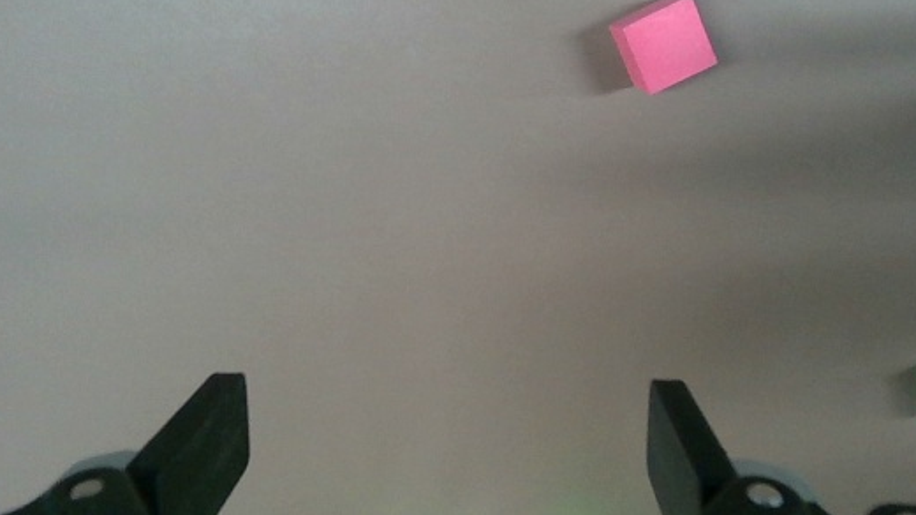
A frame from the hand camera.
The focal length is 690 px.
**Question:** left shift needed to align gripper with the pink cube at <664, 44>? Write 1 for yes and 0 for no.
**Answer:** 0

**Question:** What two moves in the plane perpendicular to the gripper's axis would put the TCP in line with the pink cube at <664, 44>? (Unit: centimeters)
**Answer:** right 14.6 and up 11.9

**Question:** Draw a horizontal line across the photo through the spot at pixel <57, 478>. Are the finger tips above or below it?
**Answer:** above

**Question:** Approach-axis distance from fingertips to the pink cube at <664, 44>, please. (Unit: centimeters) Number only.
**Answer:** 38.6

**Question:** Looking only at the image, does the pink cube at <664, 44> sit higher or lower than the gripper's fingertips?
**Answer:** higher

